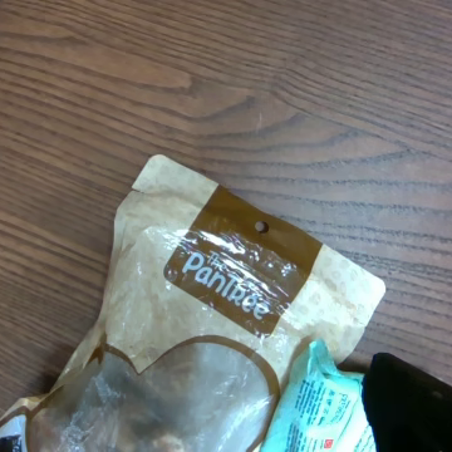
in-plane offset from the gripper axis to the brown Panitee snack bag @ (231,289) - 3.6 centimeters to the right, then 5.7 centimeters down.
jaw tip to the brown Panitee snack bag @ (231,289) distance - 13.4 centimeters.
